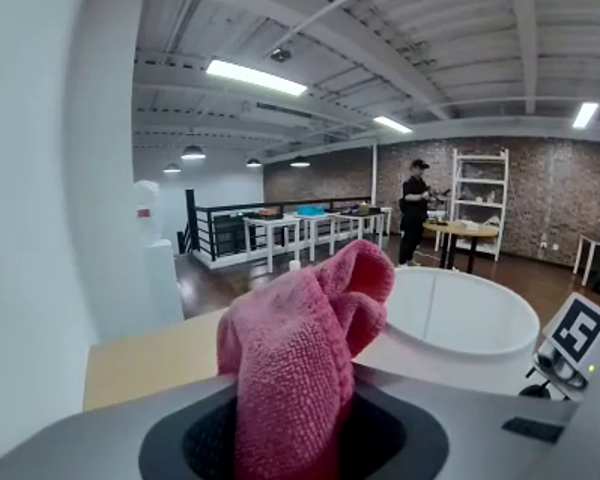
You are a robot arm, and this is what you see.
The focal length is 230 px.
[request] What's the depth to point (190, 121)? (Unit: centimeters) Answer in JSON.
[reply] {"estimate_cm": 431.8}
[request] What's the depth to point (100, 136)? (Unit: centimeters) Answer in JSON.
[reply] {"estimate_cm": 69.4}
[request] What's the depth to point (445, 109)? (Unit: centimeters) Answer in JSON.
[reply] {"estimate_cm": 379.5}
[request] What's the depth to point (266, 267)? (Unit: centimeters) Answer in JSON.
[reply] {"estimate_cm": 370.7}
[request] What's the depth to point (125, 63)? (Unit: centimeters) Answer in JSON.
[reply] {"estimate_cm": 68.9}
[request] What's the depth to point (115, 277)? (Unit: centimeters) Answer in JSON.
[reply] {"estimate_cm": 81.7}
